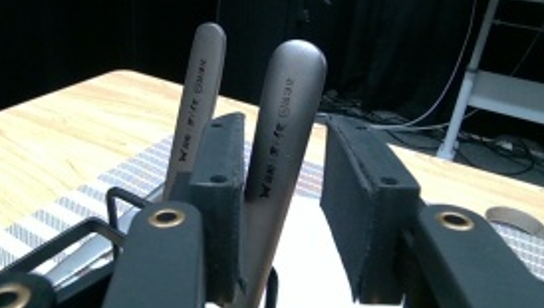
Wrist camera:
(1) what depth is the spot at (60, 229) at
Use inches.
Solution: 13.1
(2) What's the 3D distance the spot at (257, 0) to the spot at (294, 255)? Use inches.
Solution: 51.4
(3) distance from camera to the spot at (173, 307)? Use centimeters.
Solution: 5.4
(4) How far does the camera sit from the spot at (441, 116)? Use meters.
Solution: 1.963
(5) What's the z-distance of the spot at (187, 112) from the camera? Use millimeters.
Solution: 96
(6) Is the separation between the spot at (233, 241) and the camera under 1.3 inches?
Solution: No
